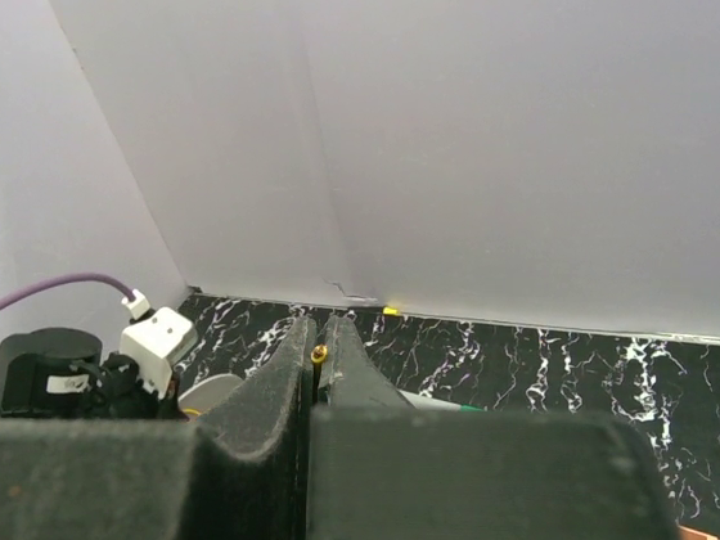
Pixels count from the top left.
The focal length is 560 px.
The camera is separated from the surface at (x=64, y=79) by 0.910 metres.
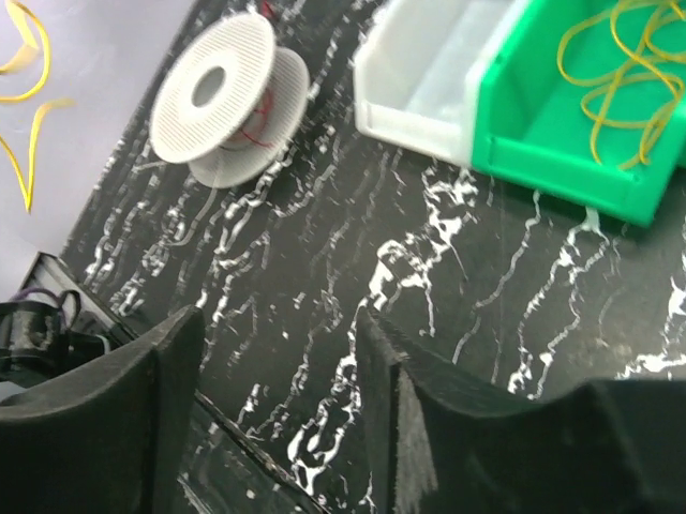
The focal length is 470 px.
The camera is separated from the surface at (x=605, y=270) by 0.314 metres.
